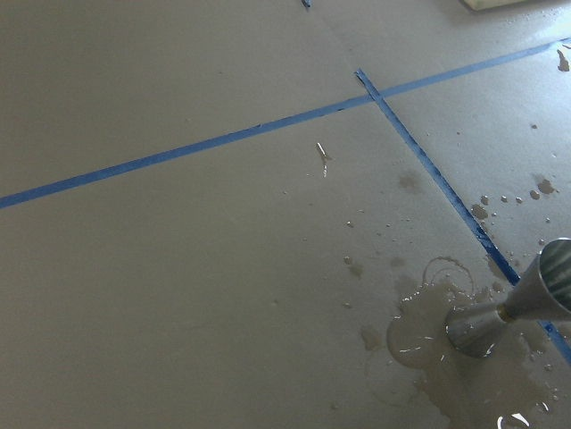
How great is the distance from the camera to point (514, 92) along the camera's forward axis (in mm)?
471

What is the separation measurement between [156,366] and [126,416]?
3.4 centimetres

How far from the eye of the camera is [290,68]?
0.443 metres

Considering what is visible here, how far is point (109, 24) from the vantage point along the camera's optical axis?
441mm

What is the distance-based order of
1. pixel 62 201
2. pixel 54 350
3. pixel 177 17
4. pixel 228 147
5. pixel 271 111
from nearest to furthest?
pixel 54 350 → pixel 62 201 → pixel 228 147 → pixel 271 111 → pixel 177 17

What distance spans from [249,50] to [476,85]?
0.847 ft

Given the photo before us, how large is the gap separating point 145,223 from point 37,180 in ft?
0.324

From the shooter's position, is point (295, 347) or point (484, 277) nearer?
point (295, 347)

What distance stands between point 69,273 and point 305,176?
8.16 inches

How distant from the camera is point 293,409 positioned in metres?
0.282

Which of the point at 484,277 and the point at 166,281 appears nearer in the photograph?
the point at 166,281

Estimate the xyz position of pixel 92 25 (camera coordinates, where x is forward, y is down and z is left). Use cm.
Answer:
(43.7, -20.2, 20.5)

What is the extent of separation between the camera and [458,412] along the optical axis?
0.294 metres

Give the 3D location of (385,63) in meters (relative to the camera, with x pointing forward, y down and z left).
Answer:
(0.467, -0.172, -0.112)

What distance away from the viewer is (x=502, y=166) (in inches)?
16.31

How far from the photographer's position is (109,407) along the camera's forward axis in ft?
0.880

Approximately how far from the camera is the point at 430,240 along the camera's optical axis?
0.361 metres

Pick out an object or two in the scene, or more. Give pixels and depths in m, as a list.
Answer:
- wet puddle [419, 332]: 0.319 m
